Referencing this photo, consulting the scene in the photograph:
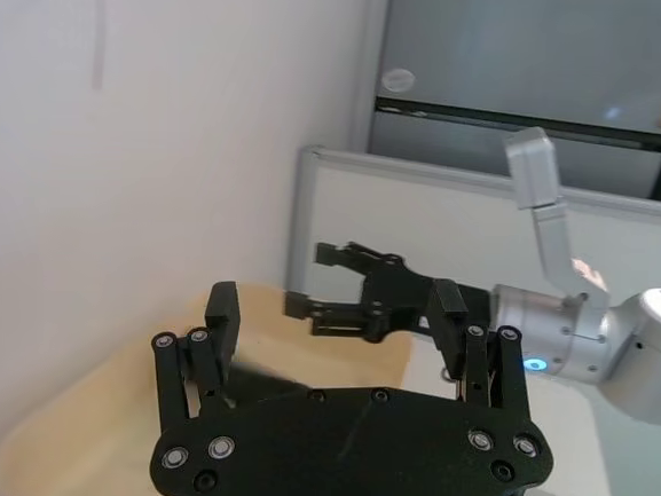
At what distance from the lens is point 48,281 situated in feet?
1.333

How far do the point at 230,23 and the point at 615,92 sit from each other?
91.7cm

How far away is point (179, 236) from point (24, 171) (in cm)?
23.0

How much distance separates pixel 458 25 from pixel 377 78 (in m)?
0.223

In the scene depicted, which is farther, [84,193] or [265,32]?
[265,32]

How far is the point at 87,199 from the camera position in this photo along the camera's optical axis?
0.418m

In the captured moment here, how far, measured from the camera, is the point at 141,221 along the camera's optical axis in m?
0.498

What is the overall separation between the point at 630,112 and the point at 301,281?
2.797ft

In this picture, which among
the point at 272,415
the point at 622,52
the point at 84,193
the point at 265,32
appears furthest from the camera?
the point at 622,52

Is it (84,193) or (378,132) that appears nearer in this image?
(84,193)

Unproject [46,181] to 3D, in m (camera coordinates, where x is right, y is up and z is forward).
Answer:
(-0.238, 0.056, 0.374)

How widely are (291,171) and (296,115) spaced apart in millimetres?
99

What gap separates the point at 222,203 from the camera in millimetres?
651

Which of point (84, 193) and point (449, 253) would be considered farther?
point (449, 253)

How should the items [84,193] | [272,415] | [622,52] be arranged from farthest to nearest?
[622,52] > [84,193] > [272,415]

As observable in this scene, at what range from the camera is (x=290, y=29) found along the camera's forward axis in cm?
69.8

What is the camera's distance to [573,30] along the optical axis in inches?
40.04

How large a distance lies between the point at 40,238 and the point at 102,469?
21.6 cm

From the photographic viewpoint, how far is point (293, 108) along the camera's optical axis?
2.556 feet

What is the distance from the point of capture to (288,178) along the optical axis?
32.42 inches

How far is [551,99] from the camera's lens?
1069 mm

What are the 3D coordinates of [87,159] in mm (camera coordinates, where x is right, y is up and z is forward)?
(-219, 80, 405)

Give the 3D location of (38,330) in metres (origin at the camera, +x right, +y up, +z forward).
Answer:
(-0.269, -0.076, 0.410)
